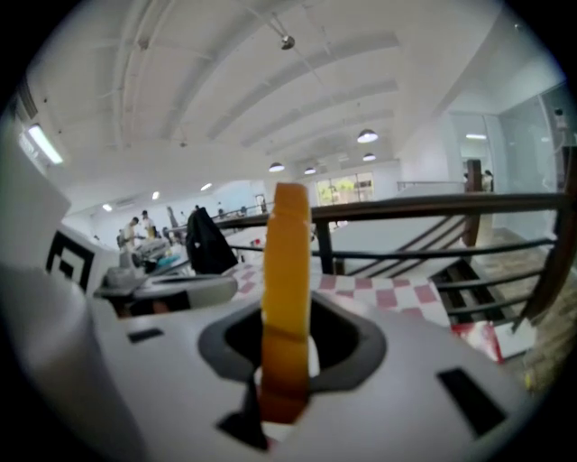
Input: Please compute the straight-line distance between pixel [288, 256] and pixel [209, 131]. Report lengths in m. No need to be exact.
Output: 4.78 m
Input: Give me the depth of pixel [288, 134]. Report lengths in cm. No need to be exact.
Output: 429 cm
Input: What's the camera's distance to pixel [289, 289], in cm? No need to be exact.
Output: 7 cm
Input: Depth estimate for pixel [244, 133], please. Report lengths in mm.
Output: 3760 mm
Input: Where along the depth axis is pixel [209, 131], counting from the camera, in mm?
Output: 3115 mm
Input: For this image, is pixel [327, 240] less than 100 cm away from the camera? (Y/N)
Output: Y
